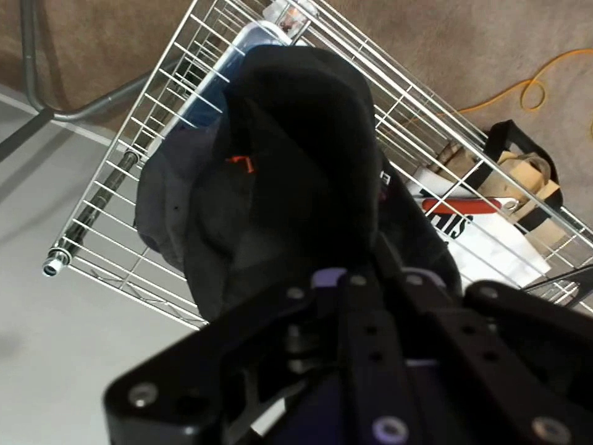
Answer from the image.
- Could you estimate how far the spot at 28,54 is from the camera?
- 1.100 m
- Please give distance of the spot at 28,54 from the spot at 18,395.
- 0.827 m
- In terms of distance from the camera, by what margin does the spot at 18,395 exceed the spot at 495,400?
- 0.622 m
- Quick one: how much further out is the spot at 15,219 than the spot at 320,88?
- 0.804 m
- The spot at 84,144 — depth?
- 1.338 m
